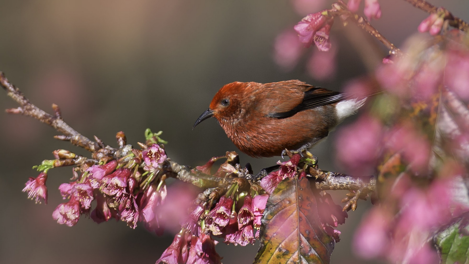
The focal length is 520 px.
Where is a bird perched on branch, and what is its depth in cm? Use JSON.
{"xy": [278, 115], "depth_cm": 35.0}
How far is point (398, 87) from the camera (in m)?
0.16
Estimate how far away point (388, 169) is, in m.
0.15
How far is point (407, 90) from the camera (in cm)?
15.8
